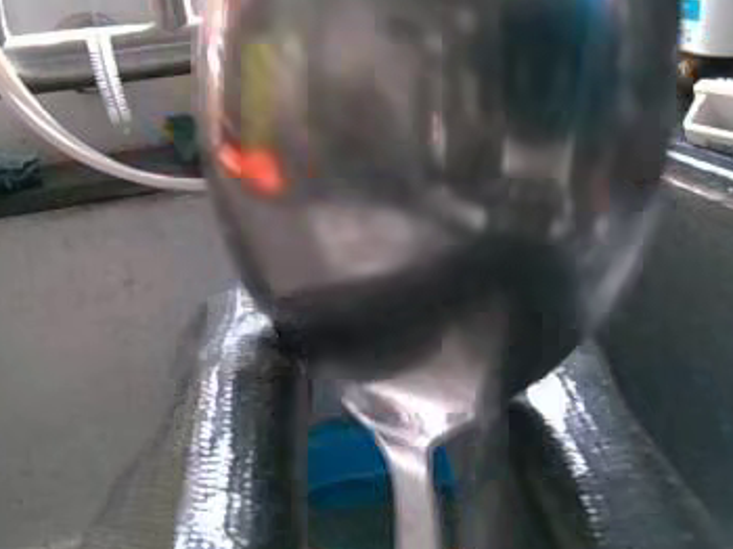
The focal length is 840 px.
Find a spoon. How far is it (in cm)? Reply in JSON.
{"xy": [436, 57], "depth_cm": 6.6}
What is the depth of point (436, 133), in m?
0.067
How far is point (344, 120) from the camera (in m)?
0.070
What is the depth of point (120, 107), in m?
0.421
